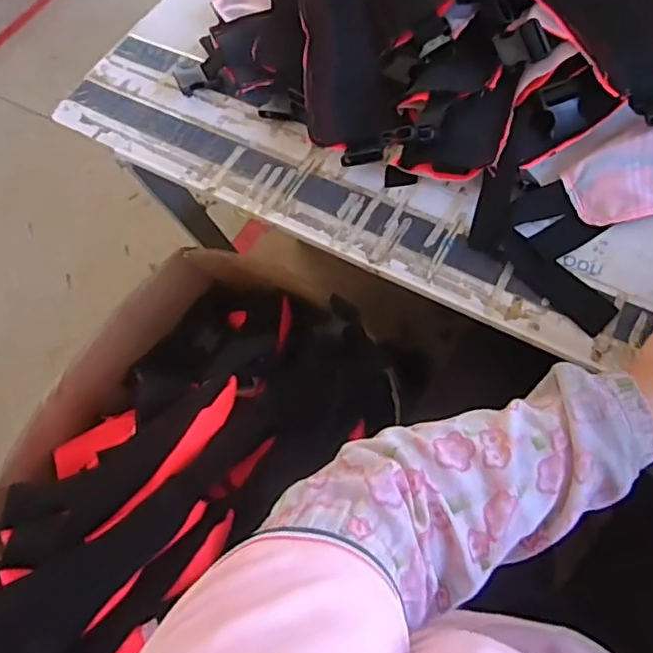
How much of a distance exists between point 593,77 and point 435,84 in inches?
6.91

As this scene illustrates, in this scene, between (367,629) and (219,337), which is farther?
(219,337)

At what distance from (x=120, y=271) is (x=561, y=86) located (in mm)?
1319

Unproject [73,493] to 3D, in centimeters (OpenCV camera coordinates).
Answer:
(-28.7, 18.1, 80.9)

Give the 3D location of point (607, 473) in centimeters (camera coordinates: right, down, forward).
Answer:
(18.3, 9.2, 39.5)

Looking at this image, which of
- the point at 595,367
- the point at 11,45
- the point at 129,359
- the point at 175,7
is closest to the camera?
the point at 595,367

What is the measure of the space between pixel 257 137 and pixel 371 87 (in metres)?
0.155

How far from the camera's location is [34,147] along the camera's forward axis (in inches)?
73.21

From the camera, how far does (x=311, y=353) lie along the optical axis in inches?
35.62

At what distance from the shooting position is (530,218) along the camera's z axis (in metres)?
0.600

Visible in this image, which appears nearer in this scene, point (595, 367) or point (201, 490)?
point (595, 367)

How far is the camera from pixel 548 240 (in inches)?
23.14

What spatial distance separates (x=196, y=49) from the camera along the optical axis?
0.824m

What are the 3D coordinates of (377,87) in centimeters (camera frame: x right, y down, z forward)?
(6.4, -29.6, 70.0)

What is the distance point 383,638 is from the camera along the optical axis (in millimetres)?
292

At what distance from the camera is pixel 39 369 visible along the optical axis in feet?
5.226

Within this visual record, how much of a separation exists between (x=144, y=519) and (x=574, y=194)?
59.9 centimetres

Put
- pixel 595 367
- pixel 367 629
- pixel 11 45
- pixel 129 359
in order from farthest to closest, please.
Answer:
pixel 11 45
pixel 129 359
pixel 595 367
pixel 367 629

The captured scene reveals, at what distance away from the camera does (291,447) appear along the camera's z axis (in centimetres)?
84.7

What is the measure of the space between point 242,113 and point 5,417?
3.715ft

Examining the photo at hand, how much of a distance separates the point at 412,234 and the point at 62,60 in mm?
1764

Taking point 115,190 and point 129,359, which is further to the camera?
point 115,190

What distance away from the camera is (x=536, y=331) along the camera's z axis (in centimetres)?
57.1
